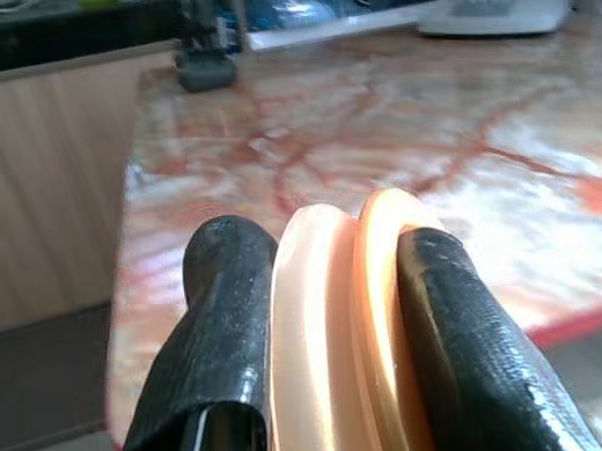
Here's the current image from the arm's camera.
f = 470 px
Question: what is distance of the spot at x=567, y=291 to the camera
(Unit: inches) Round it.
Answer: 9 in or so.

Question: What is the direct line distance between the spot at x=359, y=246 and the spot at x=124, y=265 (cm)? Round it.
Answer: roughly 27 cm

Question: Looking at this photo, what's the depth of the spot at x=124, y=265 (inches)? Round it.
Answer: Approximately 13 in.

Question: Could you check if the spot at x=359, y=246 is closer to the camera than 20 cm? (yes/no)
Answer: Yes.

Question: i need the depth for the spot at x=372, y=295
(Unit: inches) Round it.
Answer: The spot at x=372, y=295 sits about 3 in away.

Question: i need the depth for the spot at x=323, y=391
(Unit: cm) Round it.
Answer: I'd estimate 7 cm.

